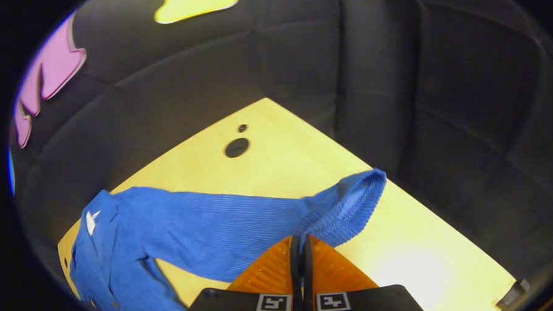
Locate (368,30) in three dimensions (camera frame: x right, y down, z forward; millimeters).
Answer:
(244, -408, 402)

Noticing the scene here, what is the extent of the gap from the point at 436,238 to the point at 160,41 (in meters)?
0.584

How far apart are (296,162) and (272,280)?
0.246 meters

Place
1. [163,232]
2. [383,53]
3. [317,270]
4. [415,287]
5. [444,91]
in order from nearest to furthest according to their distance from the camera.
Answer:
[317,270] < [415,287] < [163,232] < [444,91] < [383,53]

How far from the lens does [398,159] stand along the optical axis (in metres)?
0.621

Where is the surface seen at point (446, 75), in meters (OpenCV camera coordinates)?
(0.411, -0.235, 0.310)

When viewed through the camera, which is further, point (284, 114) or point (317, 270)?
point (284, 114)

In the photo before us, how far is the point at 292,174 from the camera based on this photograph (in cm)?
30.3

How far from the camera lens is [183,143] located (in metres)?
0.449

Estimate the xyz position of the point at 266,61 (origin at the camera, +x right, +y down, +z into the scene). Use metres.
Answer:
(-0.031, -0.263, 0.436)

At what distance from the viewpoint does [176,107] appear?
0.396m

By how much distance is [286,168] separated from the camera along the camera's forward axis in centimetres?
31.4

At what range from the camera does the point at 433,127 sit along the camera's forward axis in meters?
0.426

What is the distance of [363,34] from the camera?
42.1cm

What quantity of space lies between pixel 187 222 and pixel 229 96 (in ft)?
1.102

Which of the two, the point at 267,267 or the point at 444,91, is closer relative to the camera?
the point at 267,267

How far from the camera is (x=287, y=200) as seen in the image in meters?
0.266

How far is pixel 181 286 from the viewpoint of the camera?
7.81 inches

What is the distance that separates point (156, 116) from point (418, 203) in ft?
1.724

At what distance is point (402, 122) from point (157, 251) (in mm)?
728

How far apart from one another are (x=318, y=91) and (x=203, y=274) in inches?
24.28

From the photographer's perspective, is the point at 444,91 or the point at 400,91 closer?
the point at 444,91

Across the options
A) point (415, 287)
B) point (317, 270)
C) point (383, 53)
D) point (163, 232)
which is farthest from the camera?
point (383, 53)
